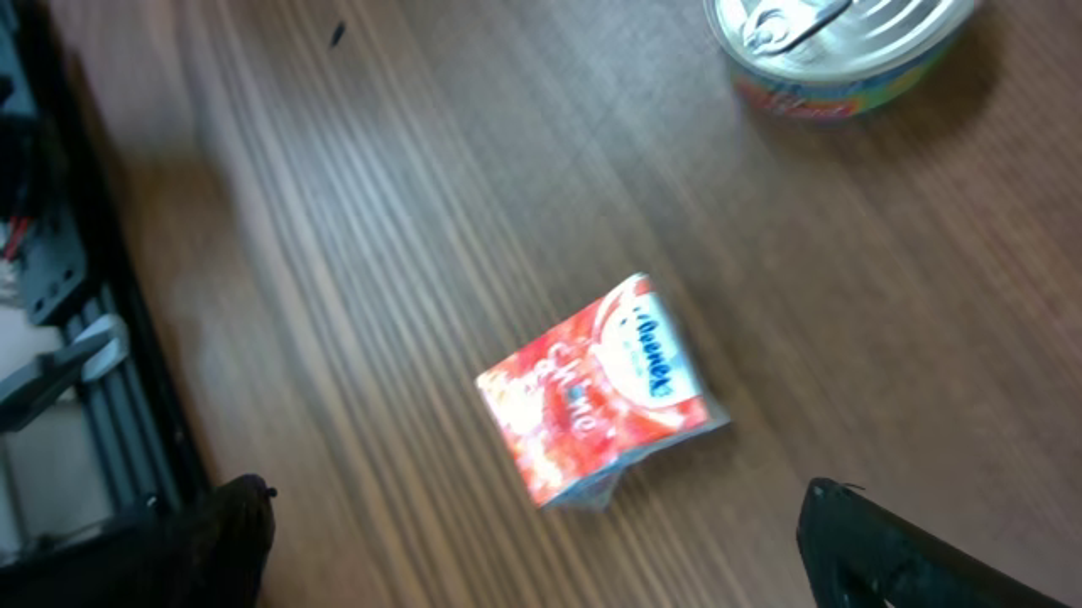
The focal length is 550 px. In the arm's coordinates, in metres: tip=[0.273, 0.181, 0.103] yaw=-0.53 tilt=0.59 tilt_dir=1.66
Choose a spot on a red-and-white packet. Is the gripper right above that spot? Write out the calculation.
Red-and-white packet: at (595, 397)
Spot straight below the gripper: (635, 423)
Gap right in the picture ≈ -0.013 m
Gap up in the picture ≈ 0.007 m
Picture right, in the arm's axes = (cos(yaw), sin(yaw)) = (cos(-0.53), sin(-0.53)) = (0.863, -0.506)
Picture up, in the arm's axes = (-sin(yaw), cos(yaw)) = (0.506, 0.863)
Move = gap right × picture right + gap up × picture up = -0.013 × (0.863, -0.506) + 0.007 × (0.506, 0.863) = (-0.008, 0.013) m
Target = tip + move = (0.273, 0.181) + (-0.008, 0.013) = (0.265, 0.194) m
Length of the move = √((-0.008)² + 0.013²) = 0.015 m
Lined up (within 0.02 m)? 0.015 < 0.02, so yes
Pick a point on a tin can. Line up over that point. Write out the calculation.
Tin can: at (829, 56)
Spot straight below the gripper: (635, 423)
Gap right in the picture ≈ 0.057 m
Gap up in the picture ≈ 0.109 m
Picture right, in the arm's axes = (cos(yaw), sin(yaw)) = (cos(-0.53), sin(-0.53)) = (0.863, -0.506)
Picture up, in the arm's axes = (-sin(yaw), cos(yaw)) = (0.506, 0.863)
Move = gap right × picture right + gap up × picture up = 0.057 × (0.863, -0.506) + 0.109 × (0.506, 0.863) = (0.104, 0.065) m
Target = tip + move = (0.273, 0.181) + (0.104, 0.065) = (0.377, 0.246) m
Length of the move = √(0.104² + 0.065²) = 0.123 m
Lined up before the move (within 0.02 m)? 0.123 ≥ 0.02, so no
